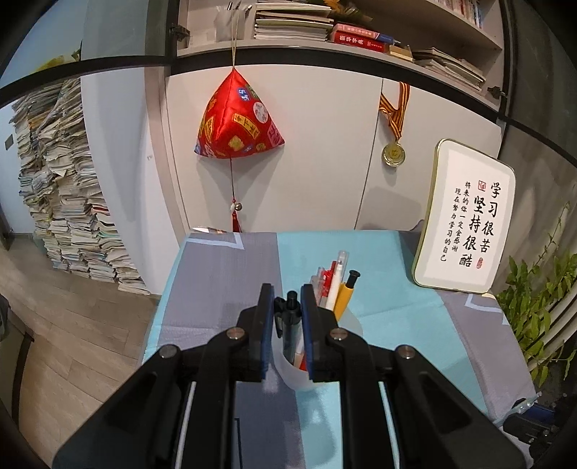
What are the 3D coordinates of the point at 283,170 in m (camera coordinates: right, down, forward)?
(-0.015, -0.167, 0.548)

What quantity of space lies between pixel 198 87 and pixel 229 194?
300 millimetres

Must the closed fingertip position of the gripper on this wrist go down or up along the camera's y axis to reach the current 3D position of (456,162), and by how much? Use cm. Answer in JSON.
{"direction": "up", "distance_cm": 14.9}

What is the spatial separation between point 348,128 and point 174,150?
1.456 ft

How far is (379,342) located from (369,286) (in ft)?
0.311

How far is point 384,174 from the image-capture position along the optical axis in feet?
1.843

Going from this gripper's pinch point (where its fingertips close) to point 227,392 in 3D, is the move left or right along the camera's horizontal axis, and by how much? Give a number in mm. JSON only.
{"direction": "left", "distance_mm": 18}

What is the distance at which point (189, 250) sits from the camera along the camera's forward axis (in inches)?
14.12

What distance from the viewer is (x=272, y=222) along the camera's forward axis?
0.651 meters

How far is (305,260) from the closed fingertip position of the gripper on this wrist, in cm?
22.7

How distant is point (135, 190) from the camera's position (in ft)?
1.577

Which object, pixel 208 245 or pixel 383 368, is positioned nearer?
pixel 383 368

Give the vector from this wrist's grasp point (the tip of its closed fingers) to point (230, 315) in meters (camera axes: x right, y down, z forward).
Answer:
(-0.077, 0.069, 0.138)

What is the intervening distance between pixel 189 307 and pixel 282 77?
48.2cm

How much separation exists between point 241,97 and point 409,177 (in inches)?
19.68

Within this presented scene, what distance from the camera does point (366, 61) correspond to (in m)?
0.385

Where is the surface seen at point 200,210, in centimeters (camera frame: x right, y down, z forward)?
(-26.2, -7.4, 61.0)

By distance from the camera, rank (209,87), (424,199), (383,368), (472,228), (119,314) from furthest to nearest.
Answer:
(119,314)
(424,199)
(209,87)
(472,228)
(383,368)

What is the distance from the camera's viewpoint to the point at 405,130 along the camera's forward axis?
0.479m

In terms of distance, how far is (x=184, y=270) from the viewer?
12.66 inches

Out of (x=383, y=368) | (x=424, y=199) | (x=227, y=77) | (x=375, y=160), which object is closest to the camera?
(x=383, y=368)

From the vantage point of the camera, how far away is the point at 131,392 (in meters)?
0.042

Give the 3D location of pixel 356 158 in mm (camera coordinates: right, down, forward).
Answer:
(174, -199, 534)

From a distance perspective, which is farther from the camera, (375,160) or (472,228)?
(375,160)

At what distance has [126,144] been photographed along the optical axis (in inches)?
15.68

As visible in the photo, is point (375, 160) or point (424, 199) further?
point (424, 199)

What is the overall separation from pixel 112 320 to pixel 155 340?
828 mm
